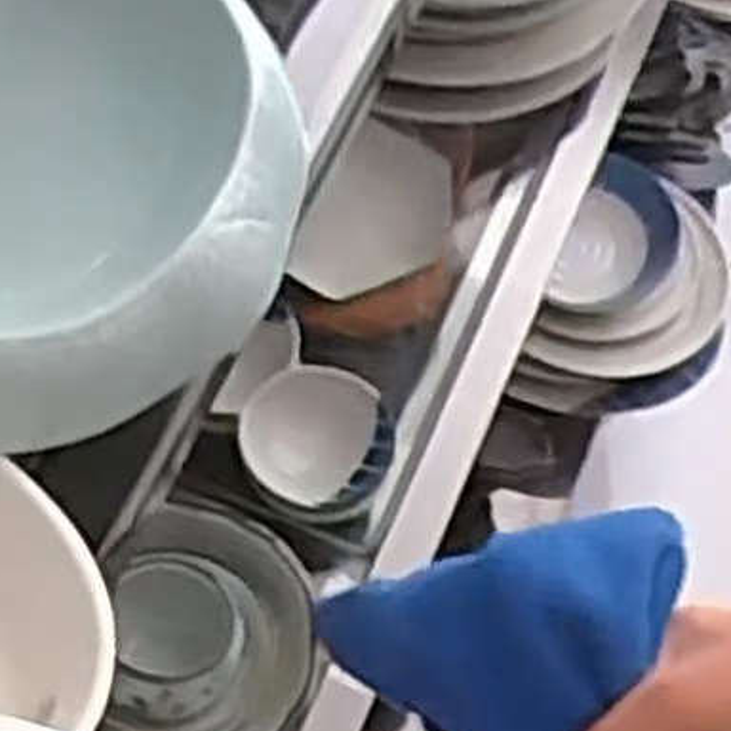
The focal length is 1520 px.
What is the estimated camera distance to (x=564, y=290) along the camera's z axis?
56.45 inches

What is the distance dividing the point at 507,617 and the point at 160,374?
0.495 feet

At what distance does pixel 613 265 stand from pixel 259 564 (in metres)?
0.755

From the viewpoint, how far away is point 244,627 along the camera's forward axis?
2.525ft

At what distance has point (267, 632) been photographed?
0.772 m

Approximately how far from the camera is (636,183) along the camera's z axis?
1524 millimetres

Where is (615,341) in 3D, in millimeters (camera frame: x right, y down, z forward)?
(226, -20, 1432)

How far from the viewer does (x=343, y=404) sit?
0.873m

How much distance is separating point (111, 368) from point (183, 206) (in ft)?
0.172

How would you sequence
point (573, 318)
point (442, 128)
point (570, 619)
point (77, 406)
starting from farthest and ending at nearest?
point (573, 318), point (442, 128), point (570, 619), point (77, 406)

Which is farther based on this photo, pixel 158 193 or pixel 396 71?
pixel 396 71

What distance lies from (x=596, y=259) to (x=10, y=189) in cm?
107.2

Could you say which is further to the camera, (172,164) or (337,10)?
(337,10)

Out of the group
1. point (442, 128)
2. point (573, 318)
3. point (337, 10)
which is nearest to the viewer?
point (337, 10)

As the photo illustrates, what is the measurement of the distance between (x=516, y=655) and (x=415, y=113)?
586mm

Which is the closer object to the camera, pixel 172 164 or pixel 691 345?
pixel 172 164

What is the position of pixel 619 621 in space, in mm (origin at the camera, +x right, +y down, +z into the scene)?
(81, 83, 498)

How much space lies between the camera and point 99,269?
433 millimetres

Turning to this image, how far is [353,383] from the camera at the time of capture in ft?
2.881

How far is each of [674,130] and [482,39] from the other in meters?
0.638

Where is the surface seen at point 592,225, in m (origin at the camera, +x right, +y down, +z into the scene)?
(0.211, -0.130, 1.483)

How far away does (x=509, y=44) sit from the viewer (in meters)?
1.027

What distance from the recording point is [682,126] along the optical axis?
63.45 inches
